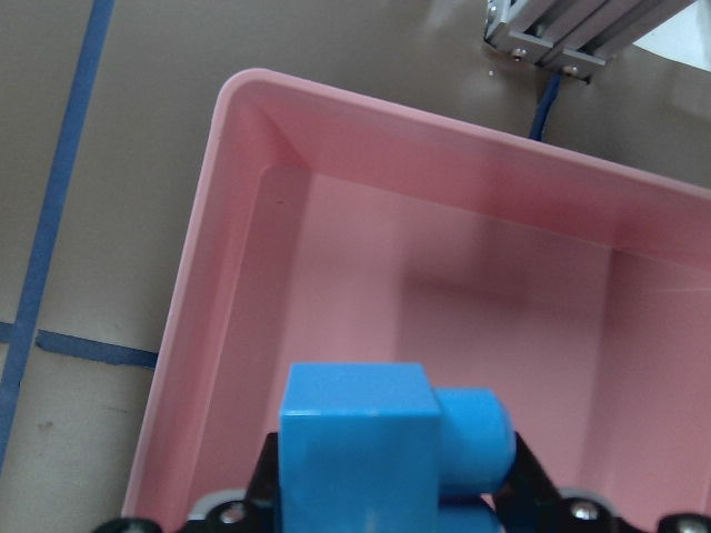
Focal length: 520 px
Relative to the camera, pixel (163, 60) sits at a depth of 0.28 m.
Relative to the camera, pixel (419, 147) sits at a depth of 0.21 m.
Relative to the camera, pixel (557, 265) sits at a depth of 0.30 m.
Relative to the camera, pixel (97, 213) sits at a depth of 0.27 m.
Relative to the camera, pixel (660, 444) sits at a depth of 0.31 m.
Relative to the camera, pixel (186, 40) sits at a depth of 0.28 m.
